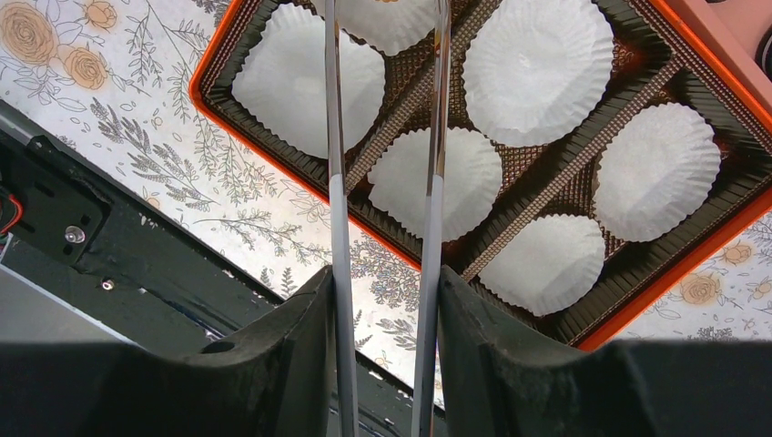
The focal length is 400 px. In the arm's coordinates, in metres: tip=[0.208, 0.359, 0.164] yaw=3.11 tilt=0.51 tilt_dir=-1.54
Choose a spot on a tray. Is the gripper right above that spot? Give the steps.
Tray: at (668, 70)
Spot straight below the gripper: (395, 180)
Error right in the picture ~ 0.156 m
Error up in the picture ~ 0.071 m
Picture right, in the arm's axes = (cos(yaw), sin(yaw)) = (cos(3.11), sin(3.11)) = (-1.000, 0.032)
Picture up, in the arm's axes = (-sin(yaw), cos(yaw)) = (-0.032, -1.000)
Move = error right * picture right + error up * picture up = 0.156 * (-1.000, 0.032) + 0.071 * (-0.032, -1.000) = (-0.158, -0.066) m
Goal = tip + move = (0.208, 0.359) + (-0.158, -0.066) = (0.050, 0.293) m
Length of the move = sqrt((-0.158)**2 + (-0.066)**2) = 0.171 m
Lined up (within 0.02 m)? 0.171 >= 0.02, so no
